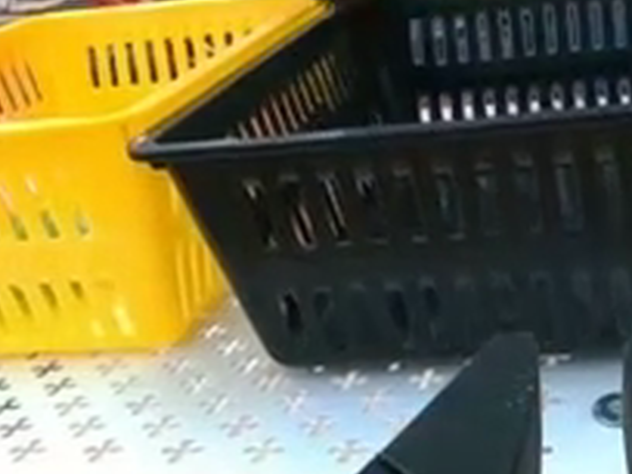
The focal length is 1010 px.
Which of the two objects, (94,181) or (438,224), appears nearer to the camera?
(438,224)

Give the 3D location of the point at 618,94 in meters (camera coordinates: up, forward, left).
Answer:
(0.044, 0.301, -0.094)

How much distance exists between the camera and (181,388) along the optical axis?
21.8cm

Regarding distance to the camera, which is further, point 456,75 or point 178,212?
point 456,75

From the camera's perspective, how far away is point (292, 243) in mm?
200

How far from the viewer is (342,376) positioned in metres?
0.21

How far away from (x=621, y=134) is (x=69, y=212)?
0.374 feet

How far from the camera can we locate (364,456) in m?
0.18

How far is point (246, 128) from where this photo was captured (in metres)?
0.23

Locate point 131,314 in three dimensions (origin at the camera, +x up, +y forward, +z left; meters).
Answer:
(-0.017, 0.230, 0.039)

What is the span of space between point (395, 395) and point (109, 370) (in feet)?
0.23

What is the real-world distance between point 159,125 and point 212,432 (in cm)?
6.1

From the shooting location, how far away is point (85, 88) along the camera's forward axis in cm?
35.7

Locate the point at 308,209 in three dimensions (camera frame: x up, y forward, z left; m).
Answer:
(0.005, 0.193, 0.001)

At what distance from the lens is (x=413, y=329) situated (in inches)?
8.14

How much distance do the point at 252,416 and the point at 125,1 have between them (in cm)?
50.4

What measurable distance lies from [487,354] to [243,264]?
0.362 feet

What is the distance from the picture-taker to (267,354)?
219 millimetres

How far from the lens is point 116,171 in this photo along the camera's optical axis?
0.686ft

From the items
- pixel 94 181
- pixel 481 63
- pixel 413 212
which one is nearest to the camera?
pixel 413 212

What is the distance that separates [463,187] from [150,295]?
0.262 feet

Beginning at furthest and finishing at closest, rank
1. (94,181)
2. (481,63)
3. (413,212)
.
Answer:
(481,63) > (94,181) > (413,212)
